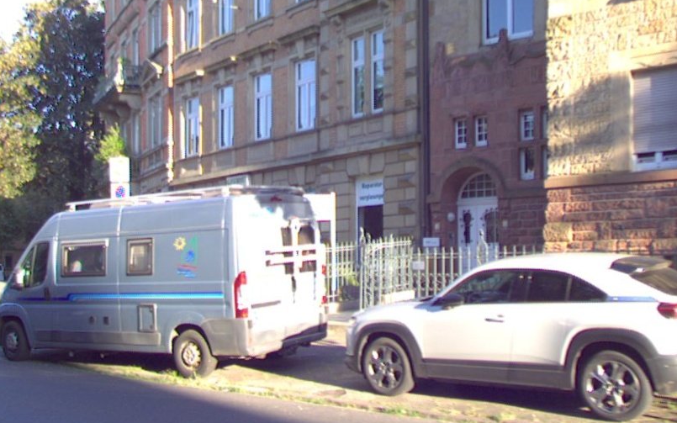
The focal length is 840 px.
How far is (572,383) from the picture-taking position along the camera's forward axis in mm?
8397

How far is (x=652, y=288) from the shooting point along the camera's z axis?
8.08 meters

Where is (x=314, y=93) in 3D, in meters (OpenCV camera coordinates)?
(-0.76, -3.46, 25.62)

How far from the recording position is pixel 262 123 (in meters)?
27.9

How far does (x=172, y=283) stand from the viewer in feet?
37.5

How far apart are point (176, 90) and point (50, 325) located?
20440mm

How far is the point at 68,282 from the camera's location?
1267cm

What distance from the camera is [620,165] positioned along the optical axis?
16.8 metres

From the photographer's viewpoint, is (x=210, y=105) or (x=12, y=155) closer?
(x=210, y=105)

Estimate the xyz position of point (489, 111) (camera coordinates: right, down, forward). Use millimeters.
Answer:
(3603, -2327, 20613)

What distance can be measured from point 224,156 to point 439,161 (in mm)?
10449

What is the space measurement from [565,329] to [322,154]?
54.4 feet

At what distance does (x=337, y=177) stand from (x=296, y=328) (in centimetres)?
1268

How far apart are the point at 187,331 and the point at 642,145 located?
33.0 feet

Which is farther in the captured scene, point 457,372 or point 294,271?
point 294,271

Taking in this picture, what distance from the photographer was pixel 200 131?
101ft

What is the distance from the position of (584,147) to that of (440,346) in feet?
30.6

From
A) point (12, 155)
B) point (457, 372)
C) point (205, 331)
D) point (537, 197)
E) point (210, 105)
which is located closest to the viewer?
point (457, 372)

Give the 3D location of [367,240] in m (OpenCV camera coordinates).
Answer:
(0.64, 0.66, 19.40)

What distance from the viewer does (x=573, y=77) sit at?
17.5m

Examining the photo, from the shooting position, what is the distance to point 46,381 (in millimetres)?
10592

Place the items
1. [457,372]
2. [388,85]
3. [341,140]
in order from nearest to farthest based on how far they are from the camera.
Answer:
[457,372] < [388,85] < [341,140]

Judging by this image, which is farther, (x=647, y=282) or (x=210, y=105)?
(x=210, y=105)
